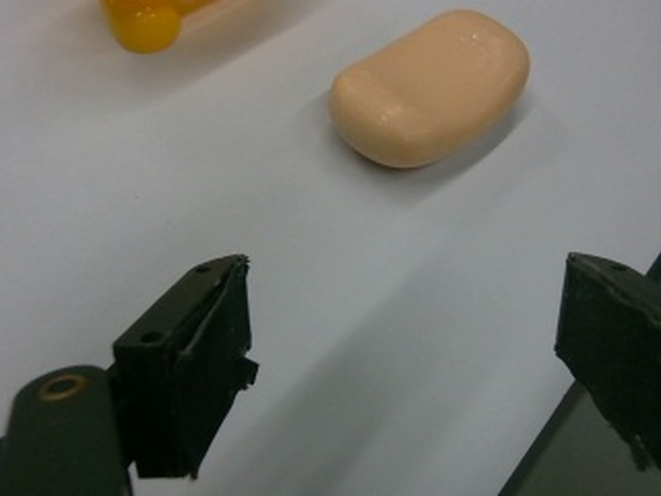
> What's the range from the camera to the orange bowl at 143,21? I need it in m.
about 0.197 m
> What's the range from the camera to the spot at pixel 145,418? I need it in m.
about 0.067 m
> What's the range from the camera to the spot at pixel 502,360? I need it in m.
about 0.144 m
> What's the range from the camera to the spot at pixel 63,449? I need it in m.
about 0.054 m
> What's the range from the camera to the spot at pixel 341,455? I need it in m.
about 0.130 m
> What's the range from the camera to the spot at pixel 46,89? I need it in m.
about 0.198 m
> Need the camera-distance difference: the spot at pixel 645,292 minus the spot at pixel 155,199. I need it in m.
about -0.101 m
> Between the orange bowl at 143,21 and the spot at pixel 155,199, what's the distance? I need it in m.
about 0.083 m
